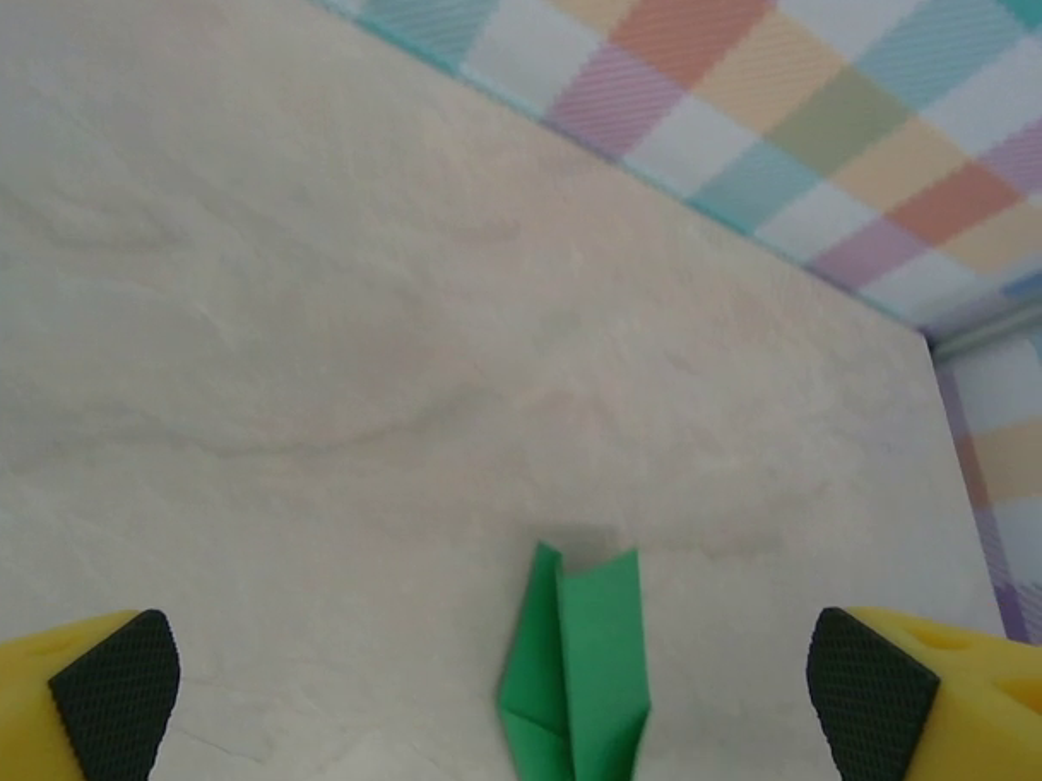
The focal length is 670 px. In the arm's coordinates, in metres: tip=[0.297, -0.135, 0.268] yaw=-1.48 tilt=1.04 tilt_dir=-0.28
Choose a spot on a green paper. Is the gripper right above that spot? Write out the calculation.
Green paper: at (575, 694)
Spot straight below the gripper: (173, 707)
Offset right in the image ~ 0.185 m
Offset up in the image ~ 0.007 m
Image right, in the arm's axes = (cos(yaw), sin(yaw)) = (cos(-1.48), sin(-1.48)) = (0.091, -0.996)
Image up, in the arm's axes = (-sin(yaw), cos(yaw)) = (0.996, 0.091)
Move = offset right * image right + offset up * image up = 0.185 * (0.091, -0.996) + 0.007 * (0.996, 0.091) = (0.024, -0.184) m
Goal = tip + move = (0.297, -0.135) + (0.024, -0.184) = (0.321, -0.319) m
Distance to move = sqrt(0.024**2 + (-0.184)**2) = 0.186 m
Lined up (within 0.02 m)? 0.186 >= 0.02, so no
